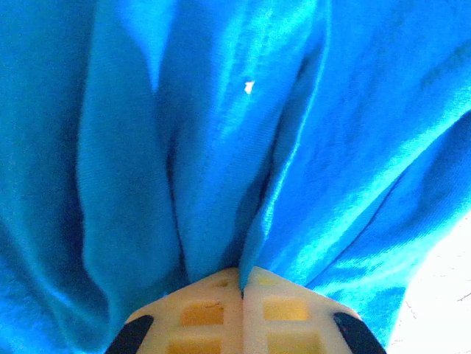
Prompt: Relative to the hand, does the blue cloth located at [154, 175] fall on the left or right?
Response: Left.

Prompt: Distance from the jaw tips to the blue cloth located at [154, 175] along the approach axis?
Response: 0.6 cm.

